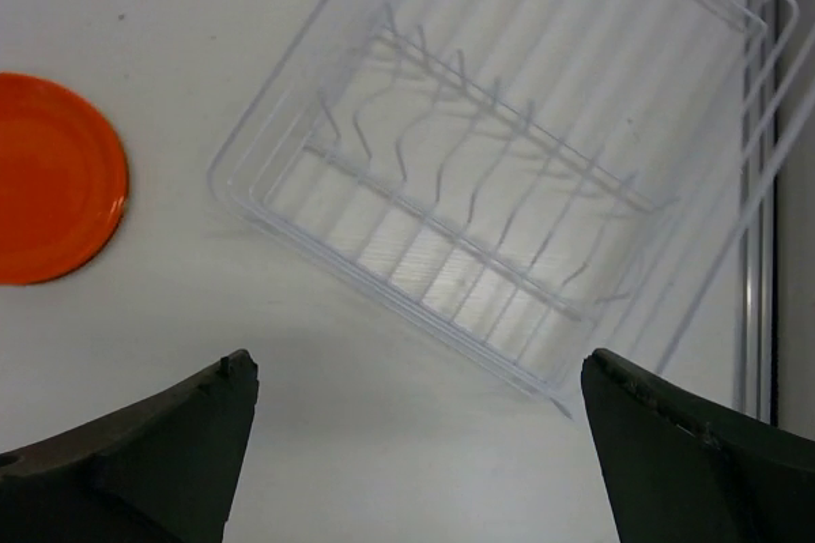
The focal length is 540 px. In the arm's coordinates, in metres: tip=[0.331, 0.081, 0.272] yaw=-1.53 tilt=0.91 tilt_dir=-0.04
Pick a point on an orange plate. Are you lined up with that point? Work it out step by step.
Orange plate: pixel (53, 155)
Going straight down, the gripper lands at: (385, 328)
Gap right in the picture ~ -0.250 m
Gap up in the picture ~ 0.131 m
Picture right, in the arm's axes = (cos(yaw), sin(yaw)) = (cos(-1.53), sin(-1.53)) = (0.041, -0.999)
Picture up, in the arm's axes = (-sin(yaw), cos(yaw)) = (0.999, 0.041)
Move = gap right * picture right + gap up * picture up = -0.250 * (0.041, -0.999) + 0.131 * (0.999, 0.041) = (0.121, 0.255) m
Target = tip + move = (0.331, 0.081) + (0.121, 0.255) = (0.452, 0.336) m
Length of the move = sqrt(0.121**2 + 0.255**2) = 0.282 m
Lined up (within 0.02 m)? 0.282 >= 0.02, so no
